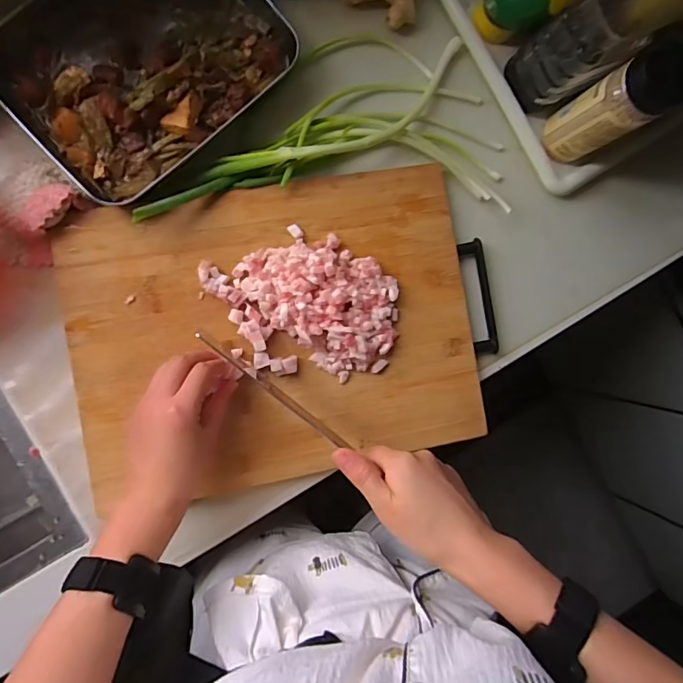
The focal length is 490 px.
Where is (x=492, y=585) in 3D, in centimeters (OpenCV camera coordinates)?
(10.0, 16.2, 34.2)

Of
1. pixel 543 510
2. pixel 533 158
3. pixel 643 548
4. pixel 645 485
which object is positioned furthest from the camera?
pixel 543 510

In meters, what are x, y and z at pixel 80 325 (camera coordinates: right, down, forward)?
(-0.251, -0.017, 0.456)

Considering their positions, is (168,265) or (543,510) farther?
(543,510)

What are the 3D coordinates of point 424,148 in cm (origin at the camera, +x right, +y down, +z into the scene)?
(8.8, -20.9, 51.2)

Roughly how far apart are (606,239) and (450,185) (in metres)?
0.204

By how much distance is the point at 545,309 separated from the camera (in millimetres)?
570

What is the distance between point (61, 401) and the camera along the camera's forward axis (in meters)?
0.470

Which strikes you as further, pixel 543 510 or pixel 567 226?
pixel 543 510

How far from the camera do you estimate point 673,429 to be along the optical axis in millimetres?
1076

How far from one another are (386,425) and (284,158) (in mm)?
289

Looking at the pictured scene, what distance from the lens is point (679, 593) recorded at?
1.406 metres

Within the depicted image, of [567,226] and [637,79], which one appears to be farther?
[567,226]

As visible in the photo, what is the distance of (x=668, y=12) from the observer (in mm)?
378

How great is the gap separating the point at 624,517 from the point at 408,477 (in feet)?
4.427

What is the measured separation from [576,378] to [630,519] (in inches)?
18.98

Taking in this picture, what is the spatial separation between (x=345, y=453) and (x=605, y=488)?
51.59 inches

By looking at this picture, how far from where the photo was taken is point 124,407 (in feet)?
1.520

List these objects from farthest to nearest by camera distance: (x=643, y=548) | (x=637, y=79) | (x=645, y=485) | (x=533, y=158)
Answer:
(x=643, y=548), (x=645, y=485), (x=533, y=158), (x=637, y=79)

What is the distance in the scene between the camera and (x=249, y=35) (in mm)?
467

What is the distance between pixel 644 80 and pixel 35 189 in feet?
1.777

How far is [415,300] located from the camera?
520 mm

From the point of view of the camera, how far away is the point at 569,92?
0.508m
